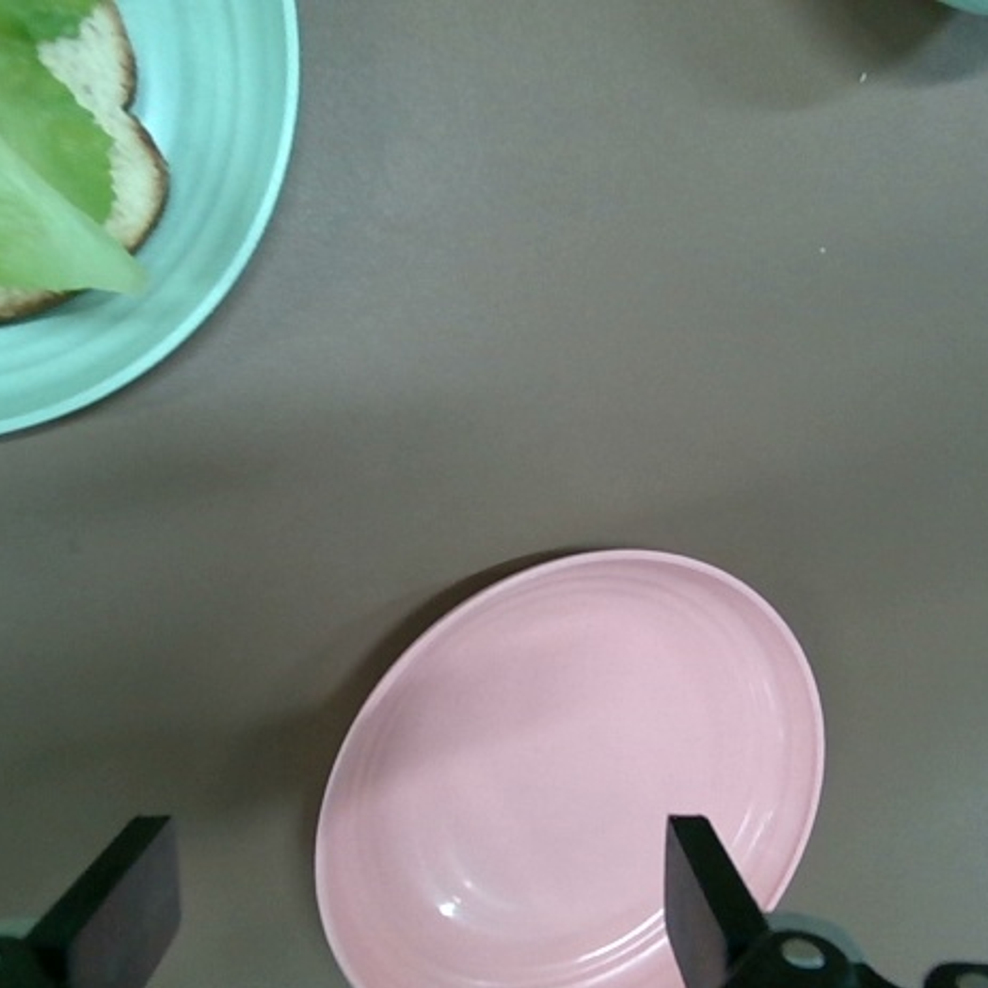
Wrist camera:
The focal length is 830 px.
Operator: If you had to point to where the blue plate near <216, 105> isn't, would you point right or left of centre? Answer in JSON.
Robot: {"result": "right"}
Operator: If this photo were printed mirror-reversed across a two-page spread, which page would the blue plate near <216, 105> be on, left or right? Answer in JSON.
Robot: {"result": "right"}
